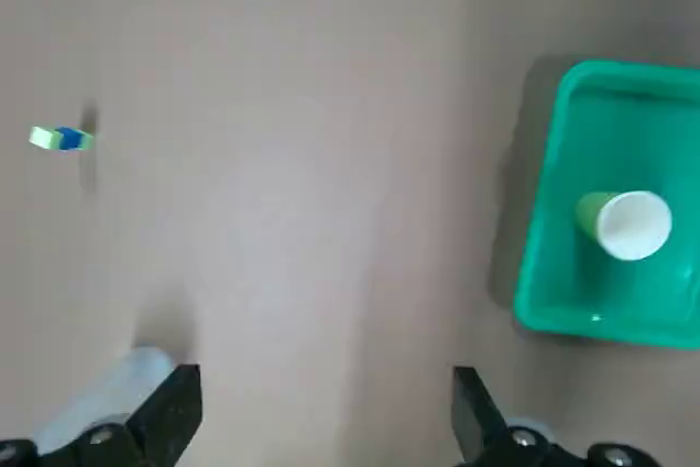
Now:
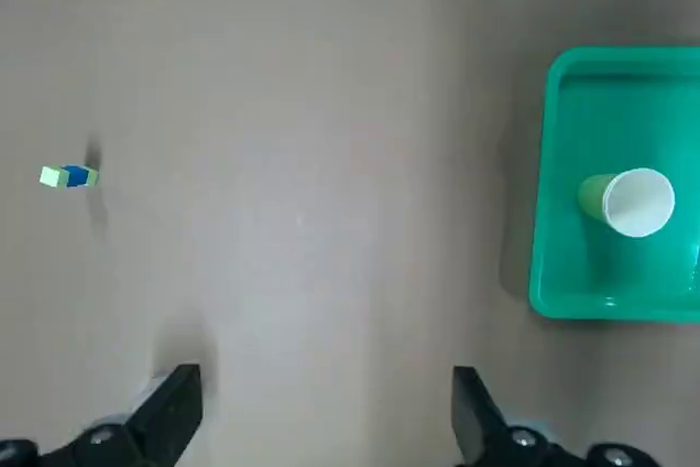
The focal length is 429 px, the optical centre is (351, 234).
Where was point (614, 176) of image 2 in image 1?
[614, 196]
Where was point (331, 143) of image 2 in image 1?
[333, 133]
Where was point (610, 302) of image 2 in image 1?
[596, 319]
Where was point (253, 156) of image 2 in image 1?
[252, 138]
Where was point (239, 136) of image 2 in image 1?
[239, 115]
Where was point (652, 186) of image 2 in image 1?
[650, 210]
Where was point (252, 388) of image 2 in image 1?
[230, 370]
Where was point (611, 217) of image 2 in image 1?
[605, 237]
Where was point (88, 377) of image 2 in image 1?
[65, 343]
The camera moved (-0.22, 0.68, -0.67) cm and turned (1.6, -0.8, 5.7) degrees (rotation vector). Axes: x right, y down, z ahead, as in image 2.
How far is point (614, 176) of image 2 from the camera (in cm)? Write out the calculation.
Same point in image 1: (614, 196)
Lens distortion: small
Without the rotation = (614, 196) rotated by (-1.6, 0.8, -5.7) degrees = (617, 181)
Parallax in y = 181 - 176 = 5 px, too small to triangulate
Depth ~ 46.1 cm
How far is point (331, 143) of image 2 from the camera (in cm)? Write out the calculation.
Same point in image 1: (333, 133)
Lens distortion: small
Without the rotation = (333, 133) rotated by (-1.6, 0.8, -5.7) degrees = (330, 148)
Parallax in y = 148 - 143 = 5 px, too small to triangulate
Depth ~ 55.8 cm
